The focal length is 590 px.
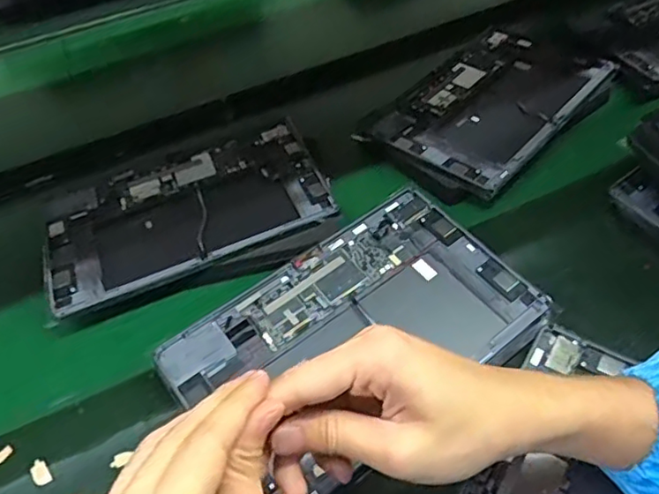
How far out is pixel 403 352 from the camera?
0.275 meters

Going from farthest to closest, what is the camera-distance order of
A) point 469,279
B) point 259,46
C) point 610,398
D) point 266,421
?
point 259,46
point 469,279
point 610,398
point 266,421

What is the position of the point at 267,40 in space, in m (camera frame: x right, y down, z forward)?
(-0.117, -0.402, 1.161)

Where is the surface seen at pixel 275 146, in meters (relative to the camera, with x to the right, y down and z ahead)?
(-0.055, -0.105, 0.625)

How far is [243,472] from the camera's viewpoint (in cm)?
25.6

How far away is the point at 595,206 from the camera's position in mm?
498

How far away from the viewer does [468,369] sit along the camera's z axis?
0.292 metres

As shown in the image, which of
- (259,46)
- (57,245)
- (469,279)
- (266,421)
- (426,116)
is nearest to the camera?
(266,421)

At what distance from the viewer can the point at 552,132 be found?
577 millimetres

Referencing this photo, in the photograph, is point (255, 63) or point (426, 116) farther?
point (255, 63)

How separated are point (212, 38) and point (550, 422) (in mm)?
1008

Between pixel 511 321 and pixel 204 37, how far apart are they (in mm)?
870

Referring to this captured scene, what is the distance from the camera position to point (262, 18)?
1.137 metres

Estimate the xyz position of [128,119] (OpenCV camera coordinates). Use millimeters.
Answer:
(-367, -236, 1133)

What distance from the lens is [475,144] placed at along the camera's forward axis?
0.593 m

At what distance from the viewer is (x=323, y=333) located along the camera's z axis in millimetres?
457

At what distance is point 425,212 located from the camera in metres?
0.511

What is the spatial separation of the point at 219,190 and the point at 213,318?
16.6cm

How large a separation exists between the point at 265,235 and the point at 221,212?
5.7 centimetres

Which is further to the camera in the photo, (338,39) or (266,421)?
(338,39)

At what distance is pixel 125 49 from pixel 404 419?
95.5 centimetres

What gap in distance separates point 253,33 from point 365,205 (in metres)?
0.566

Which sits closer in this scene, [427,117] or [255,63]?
[427,117]
